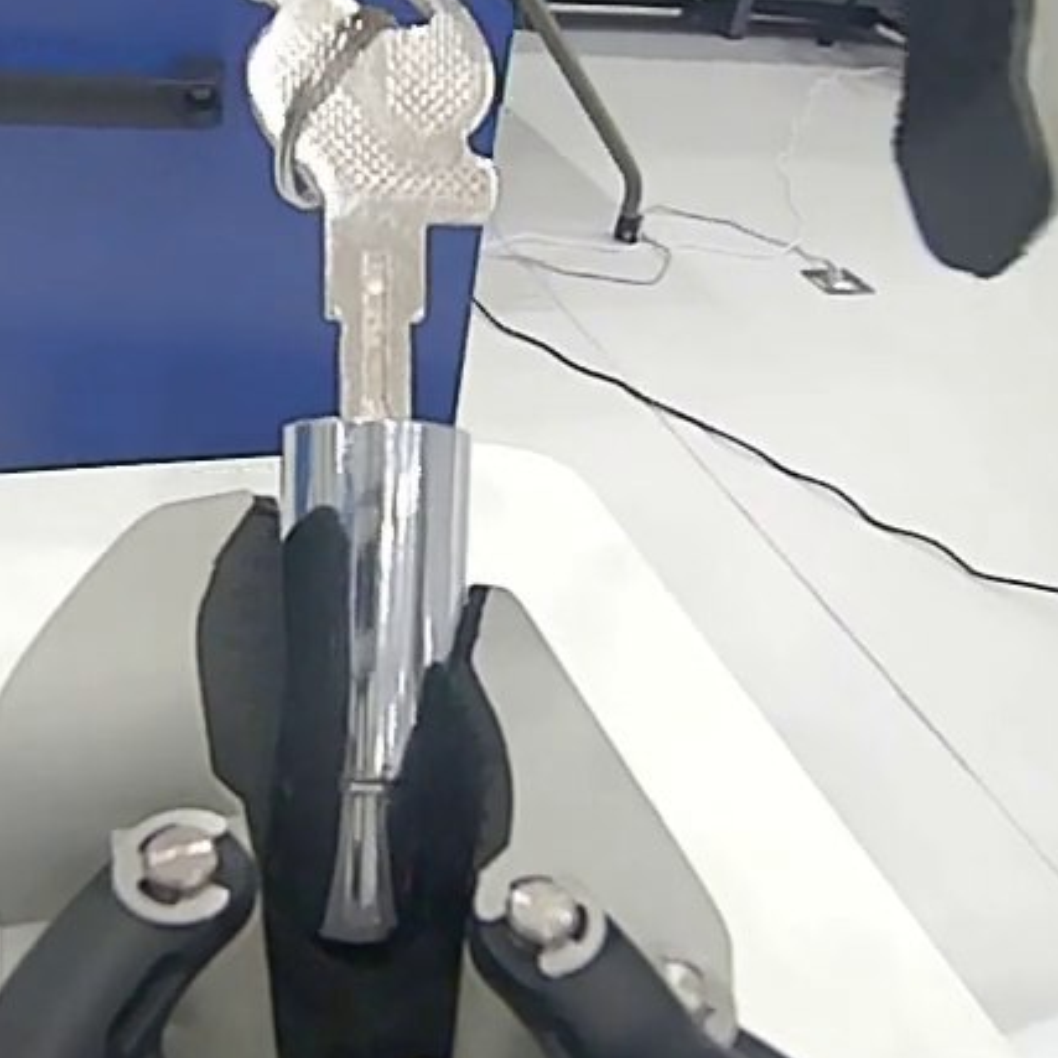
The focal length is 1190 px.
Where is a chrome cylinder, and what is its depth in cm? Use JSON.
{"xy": [395, 479], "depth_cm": 11.4}
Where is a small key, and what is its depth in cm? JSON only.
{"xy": [362, 97], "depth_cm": 12.9}
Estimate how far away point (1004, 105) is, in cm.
11.4
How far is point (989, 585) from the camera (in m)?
1.666
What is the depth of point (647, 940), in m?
0.088
